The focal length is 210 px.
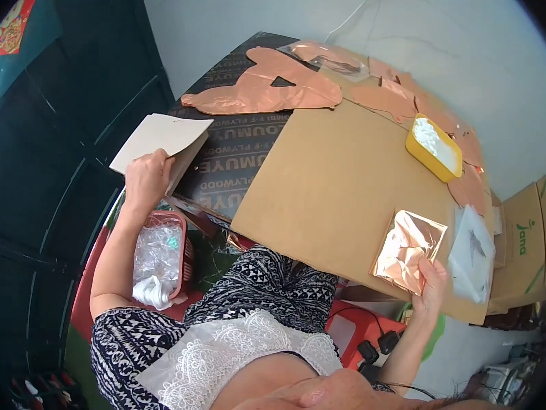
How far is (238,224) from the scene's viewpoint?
373 millimetres

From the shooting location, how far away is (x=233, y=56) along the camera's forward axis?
0.58 meters

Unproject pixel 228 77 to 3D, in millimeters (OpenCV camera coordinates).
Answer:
(-129, -379, 530)

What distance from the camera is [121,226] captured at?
26.8 cm

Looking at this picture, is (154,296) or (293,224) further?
(154,296)

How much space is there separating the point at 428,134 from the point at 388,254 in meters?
0.34

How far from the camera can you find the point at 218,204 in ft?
1.28

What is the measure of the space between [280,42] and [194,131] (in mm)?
570

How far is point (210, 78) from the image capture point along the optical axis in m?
0.53

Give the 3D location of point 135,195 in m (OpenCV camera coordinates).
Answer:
(-0.207, -0.014, 0.269)

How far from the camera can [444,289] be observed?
0.26 m

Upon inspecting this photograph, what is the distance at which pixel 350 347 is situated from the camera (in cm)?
62.0

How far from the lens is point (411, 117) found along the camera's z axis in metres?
0.51

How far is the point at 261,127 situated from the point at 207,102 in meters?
0.17

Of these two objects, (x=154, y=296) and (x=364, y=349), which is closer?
(x=364, y=349)

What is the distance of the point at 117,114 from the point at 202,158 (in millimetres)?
1067

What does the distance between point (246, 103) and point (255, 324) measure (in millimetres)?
476

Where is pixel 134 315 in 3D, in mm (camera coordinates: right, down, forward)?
(-195, 158, 218)

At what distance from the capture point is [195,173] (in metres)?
0.41

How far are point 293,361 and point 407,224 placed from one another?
300 mm

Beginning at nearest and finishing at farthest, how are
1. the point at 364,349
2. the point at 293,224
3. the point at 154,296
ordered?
the point at 293,224 → the point at 364,349 → the point at 154,296

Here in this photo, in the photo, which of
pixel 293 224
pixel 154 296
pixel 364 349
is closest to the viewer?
pixel 293 224
